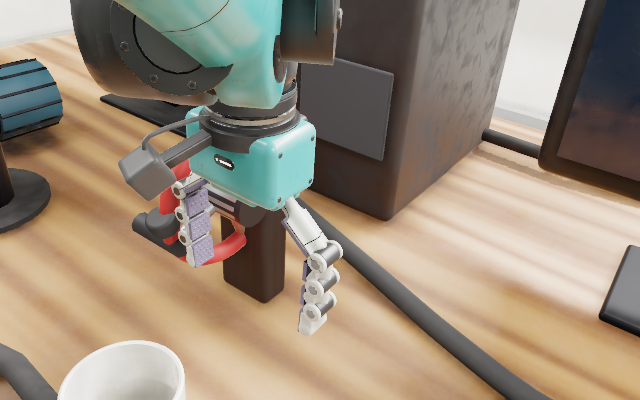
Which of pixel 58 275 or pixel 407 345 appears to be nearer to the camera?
pixel 407 345

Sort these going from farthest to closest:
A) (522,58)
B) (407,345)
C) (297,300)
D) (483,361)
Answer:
(522,58) > (297,300) > (407,345) > (483,361)

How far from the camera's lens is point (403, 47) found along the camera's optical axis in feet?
2.066

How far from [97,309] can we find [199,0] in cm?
53.0

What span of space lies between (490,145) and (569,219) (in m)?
0.248

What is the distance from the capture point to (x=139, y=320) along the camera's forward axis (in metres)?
0.583

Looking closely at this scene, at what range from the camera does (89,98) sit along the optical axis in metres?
1.090

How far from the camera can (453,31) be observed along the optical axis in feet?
2.291

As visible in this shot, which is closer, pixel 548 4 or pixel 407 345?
pixel 407 345

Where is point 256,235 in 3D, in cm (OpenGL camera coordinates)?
(-6.6, -3.7, -56.2)

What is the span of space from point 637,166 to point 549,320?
0.642 ft

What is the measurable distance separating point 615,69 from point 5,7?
4150 millimetres

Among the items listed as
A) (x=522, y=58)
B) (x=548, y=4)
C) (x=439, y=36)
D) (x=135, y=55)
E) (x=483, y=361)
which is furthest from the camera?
(x=522, y=58)

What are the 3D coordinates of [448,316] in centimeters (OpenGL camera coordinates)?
(14.7, -13.3, -61.5)

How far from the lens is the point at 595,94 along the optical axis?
1.902 feet

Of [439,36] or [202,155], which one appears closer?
[202,155]

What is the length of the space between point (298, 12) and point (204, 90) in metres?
0.049

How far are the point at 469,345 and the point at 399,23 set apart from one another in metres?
0.364

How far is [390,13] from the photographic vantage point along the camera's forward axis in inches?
24.48

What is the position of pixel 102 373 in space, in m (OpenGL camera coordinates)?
(-0.178, -0.142, -0.439)

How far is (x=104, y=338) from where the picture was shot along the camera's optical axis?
55.8 centimetres

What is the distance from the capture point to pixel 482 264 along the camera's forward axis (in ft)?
2.296

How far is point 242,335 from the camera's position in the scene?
22.54 inches
